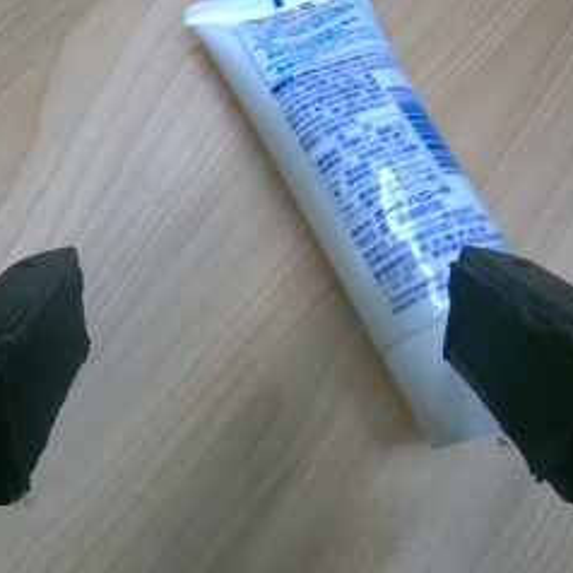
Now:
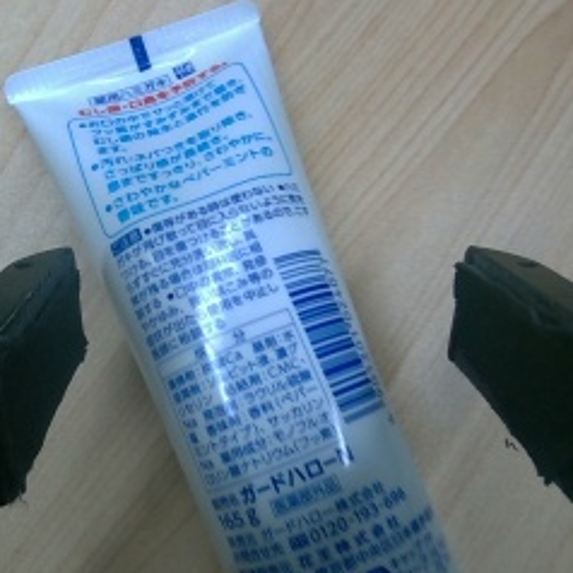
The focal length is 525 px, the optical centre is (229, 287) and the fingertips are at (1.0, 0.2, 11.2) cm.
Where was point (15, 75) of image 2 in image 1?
[193, 6]
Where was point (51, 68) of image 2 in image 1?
[217, 3]
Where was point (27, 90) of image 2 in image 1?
[200, 16]
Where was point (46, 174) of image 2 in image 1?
[208, 74]
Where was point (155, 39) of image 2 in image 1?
out of view
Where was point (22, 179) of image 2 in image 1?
[190, 80]
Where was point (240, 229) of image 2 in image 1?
[361, 73]
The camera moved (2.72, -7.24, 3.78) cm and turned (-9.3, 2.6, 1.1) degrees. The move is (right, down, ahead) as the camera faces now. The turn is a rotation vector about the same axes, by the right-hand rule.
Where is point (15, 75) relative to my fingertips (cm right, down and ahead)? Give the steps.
Match in image 1: (193, 6)
Lens distortion: small
With the camera's turn undone = (193, 6) rotated by (9.3, -2.6, -1.1) degrees = (157, -116)
Parallax in y = -116 - 75 = -191 px
Pixels from centre = -116 - 287 = -403 px
Depth = (focal length * move down - pixels from centre * move ahead) / parallax = (525 * (-7.24) - (-403) * 3.78) / (-191) = (-3801 - (-1523.34)) / (-191) = -2277.66 / (-191) = 11.9 cm
Right of the camera = (x - centre x) * depth / focal length = (15 - 229) * 11.9 / 525 = -4.9 cm
Down from the camera = (y - centre y) * depth / focal length = (75 - 287) * 11.9 / 525 = -4.8 cm
From the fingertips = (right, down, depth) - fingertips = (-4.9, -4.8, 11.9) - (1.0, 0.2, 11.2) = (-5.9, -5.0, 0.7) cm
Is that point where the fingertips would close? no
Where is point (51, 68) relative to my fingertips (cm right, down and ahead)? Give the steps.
Match in image 1: (217, 3)
Lens distortion: small
With the camera's turn undone = (217, 3) rotated by (9.3, -2.6, -1.1) degrees = (183, -119)
Parallax in y = -119 - 68 = -187 px
Pixels from centre = -119 - 287 = -406 px
Depth = (focal length * move down - pixels from centre * move ahead) / parallax = (525 * (-7.24) - (-406) * 3.78) / (-187) = (-3801 - (-1534.68)) / (-187) = -2266.32 / (-187) = 12.1 cm
Right of the camera = (x - centre x) * depth / focal length = (51 - 229) * 12.1 / 525 = -4.1 cm
Down from the camera = (y - centre y) * depth / focal length = (68 - 287) * 12.1 / 525 = -5.0 cm
From the fingertips = (right, down, depth) - fingertips = (-4.1, -5.0, 12.1) - (1.0, 0.2, 11.2) = (-5.1, -5.2, 0.9) cm
Is that point where the fingertips would close? no
